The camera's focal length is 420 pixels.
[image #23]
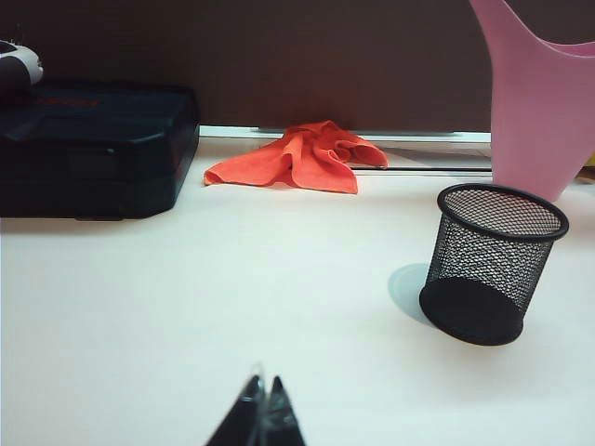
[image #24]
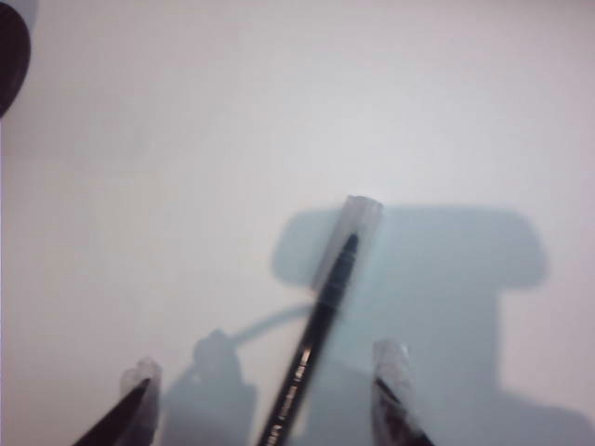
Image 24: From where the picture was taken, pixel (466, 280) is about 5.1 in away.
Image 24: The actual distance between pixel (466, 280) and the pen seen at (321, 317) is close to 1.8 in.
